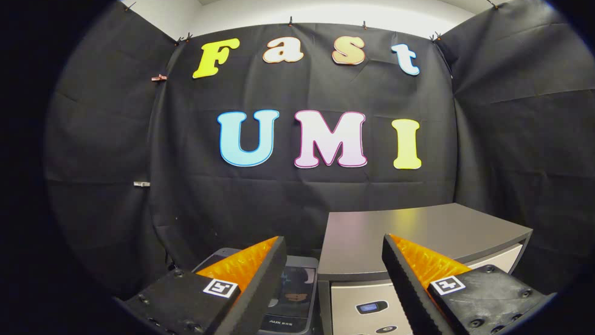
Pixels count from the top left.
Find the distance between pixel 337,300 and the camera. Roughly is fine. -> 0.23 m
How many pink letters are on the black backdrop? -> There is one pink letter.
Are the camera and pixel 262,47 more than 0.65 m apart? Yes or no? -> Yes
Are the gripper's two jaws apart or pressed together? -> Apart
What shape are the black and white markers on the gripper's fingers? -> Square
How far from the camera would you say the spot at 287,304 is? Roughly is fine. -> 0.37 m
